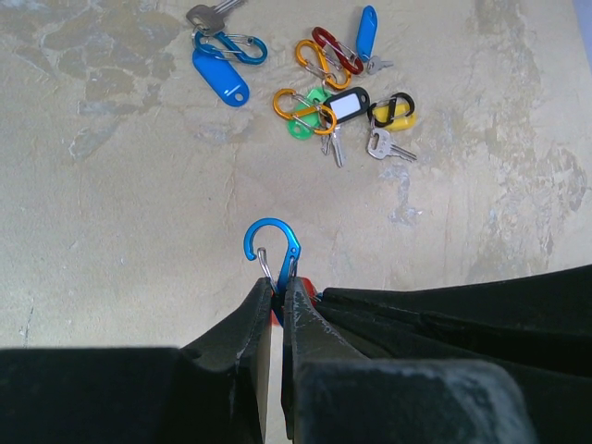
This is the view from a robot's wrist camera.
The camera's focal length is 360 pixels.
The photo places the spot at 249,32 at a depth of 266 mm.
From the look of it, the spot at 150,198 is 233 mm from the camera.
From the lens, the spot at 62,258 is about 211 mm away.
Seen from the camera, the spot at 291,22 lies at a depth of 281 mm.
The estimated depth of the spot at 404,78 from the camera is 325 mm.
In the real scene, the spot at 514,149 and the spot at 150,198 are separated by 366 mm, point to point.
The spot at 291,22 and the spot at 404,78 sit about 114 mm from each other.
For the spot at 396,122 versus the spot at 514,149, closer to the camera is the spot at 396,122.
